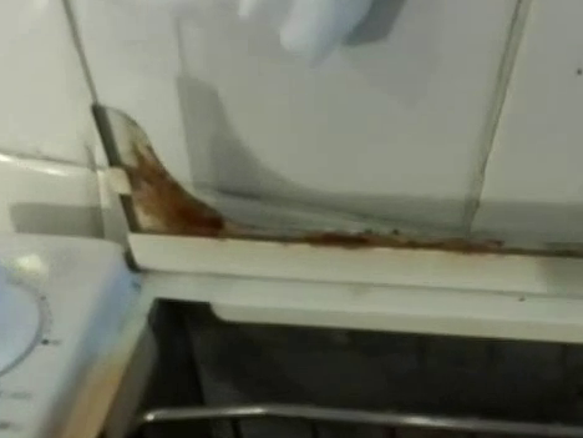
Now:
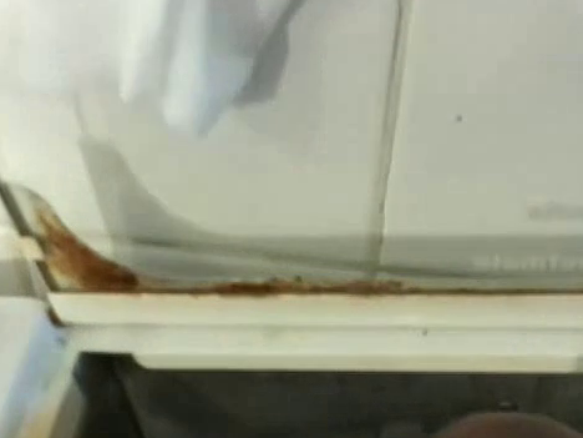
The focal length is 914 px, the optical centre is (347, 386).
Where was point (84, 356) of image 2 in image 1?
[159, 302]
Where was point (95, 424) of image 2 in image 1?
[162, 377]
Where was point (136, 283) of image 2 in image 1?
[222, 228]
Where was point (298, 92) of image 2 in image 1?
[414, 31]
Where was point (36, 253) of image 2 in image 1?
[123, 188]
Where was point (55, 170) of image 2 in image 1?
[152, 101]
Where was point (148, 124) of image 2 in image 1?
[254, 57]
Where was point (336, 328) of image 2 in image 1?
[429, 288]
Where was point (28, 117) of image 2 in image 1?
[125, 46]
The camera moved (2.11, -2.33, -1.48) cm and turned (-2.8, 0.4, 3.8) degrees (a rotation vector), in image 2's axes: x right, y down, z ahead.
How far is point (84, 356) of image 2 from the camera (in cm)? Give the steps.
Same point in image 1: (159, 302)
Lens distortion: small
Corrected for the turn = (159, 302) rotated by (2.8, -0.4, -3.8) degrees = (145, 270)
Disparity in y = 270 - 356 = -86 px
Pixels from centre = 270 - 386 = -116 px
Depth = (focal length · move down - pixels from centre · move ahead) / disparity = (914 · (-2.33) - (-116) · (-1.48)) / (-86) = (-2129.62 - 171.68) / (-86) = -2301.3 / (-86) = 26.8 cm
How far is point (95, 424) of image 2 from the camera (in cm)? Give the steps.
Same point in image 1: (162, 377)
Lens distortion: small
Corrected for the turn = (162, 377) rotated by (2.8, -0.4, -3.8) degrees = (153, 345)
Disparity in y = 345 - 424 = -79 px
Pixels from centre = 345 - 386 = -41 px
Depth = (focal length · move down - pixels from centre · move ahead) / disparity = (914 · (-2.33) - (-41) · (-1.48)) / (-79) = (-2129.62 - 60.68) / (-79) = -2190.3 / (-79) = 27.7 cm
